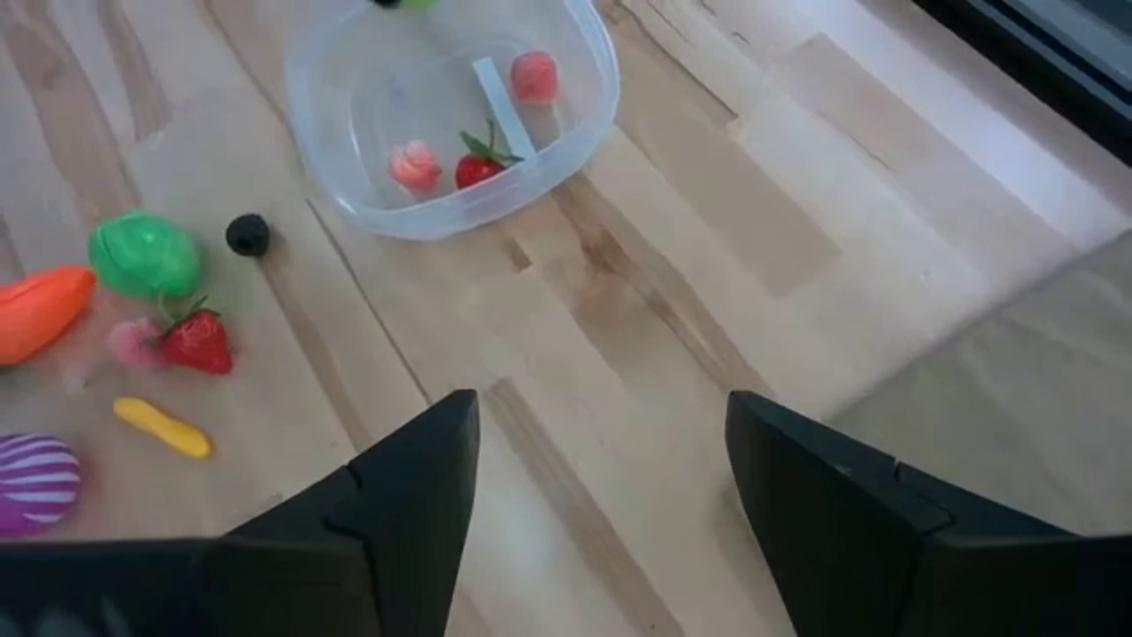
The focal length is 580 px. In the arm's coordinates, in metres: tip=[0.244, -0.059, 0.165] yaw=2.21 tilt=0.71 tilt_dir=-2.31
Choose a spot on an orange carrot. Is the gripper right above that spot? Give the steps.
Orange carrot: pixel (45, 299)
Spot straight below the gripper: (646, 478)
Gap right in the picture ~ -0.329 m
Gap up in the picture ~ 0.097 m
Picture right, in the arm's axes = (cos(yaw), sin(yaw)) = (cos(2.21), sin(2.21)) = (-0.597, 0.803)
Picture up, in the arm's axes = (-sin(yaw), cos(yaw)) = (-0.803, -0.597)
Move = gap right * picture right + gap up * picture up = -0.329 * (-0.597, 0.803) + 0.097 * (-0.803, -0.597) = (0.119, -0.322) m
Goal = tip + move = (0.244, -0.059) + (0.119, -0.322) = (0.363, -0.381) m
Distance to move = sqrt(0.119**2 + (-0.322)**2) = 0.343 m
Lined up (within 0.02 m)? 0.343 >= 0.02, so no
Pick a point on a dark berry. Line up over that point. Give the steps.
Dark berry: pixel (250, 232)
Spot straight below the gripper: (646, 478)
Gap right in the picture ~ -0.220 m
Gap up in the picture ~ 0.137 m
Picture right, in the arm's axes = (cos(yaw), sin(yaw)) = (cos(2.21), sin(2.21)) = (-0.597, 0.803)
Picture up, in the arm's axes = (-sin(yaw), cos(yaw)) = (-0.803, -0.597)
Move = gap right * picture right + gap up * picture up = -0.220 * (-0.597, 0.803) + 0.137 * (-0.803, -0.597) = (0.021, -0.258) m
Goal = tip + move = (0.244, -0.059) + (0.021, -0.258) = (0.265, -0.317) m
Distance to move = sqrt(0.021**2 + (-0.258)**2) = 0.259 m
Lined up already (within 0.02 m)? 0.259 >= 0.02, so no
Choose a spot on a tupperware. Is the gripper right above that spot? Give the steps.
Tupperware: pixel (398, 71)
Spot straight below the gripper: (646, 478)
Gap right in the picture ~ -0.149 m
Gap up in the picture ~ 0.258 m
Picture right, in the arm's axes = (cos(yaw), sin(yaw)) = (cos(2.21), sin(2.21)) = (-0.597, 0.803)
Picture up, in the arm's axes = (-sin(yaw), cos(yaw)) = (-0.803, -0.597)
Move = gap right * picture right + gap up * picture up = -0.149 * (-0.597, 0.803) + 0.258 * (-0.803, -0.597) = (-0.118, -0.274) m
Goal = tip + move = (0.244, -0.059) + (-0.118, -0.274) = (0.126, -0.333) m
Distance to move = sqrt((-0.118)**2 + (-0.274)**2) = 0.298 m
Lined up (within 0.02 m)? 0.298 >= 0.02, so no
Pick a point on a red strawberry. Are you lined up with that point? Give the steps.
Red strawberry: pixel (195, 342)
Spot straight below the gripper: (646, 478)
Gap right in the picture ~ -0.233 m
Gap up in the picture ~ 0.069 m
Picture right, in the arm's axes = (cos(yaw), sin(yaw)) = (cos(2.21), sin(2.21)) = (-0.597, 0.803)
Picture up, in the arm's axes = (-sin(yaw), cos(yaw)) = (-0.803, -0.597)
Move = gap right * picture right + gap up * picture up = -0.233 * (-0.597, 0.803) + 0.069 * (-0.803, -0.597) = (0.084, -0.228) m
Goal = tip + move = (0.244, -0.059) + (0.084, -0.228) = (0.328, -0.287) m
Distance to move = sqrt(0.084**2 + (-0.228)**2) = 0.243 m
Lined up (within 0.02 m)? 0.243 >= 0.02, so no
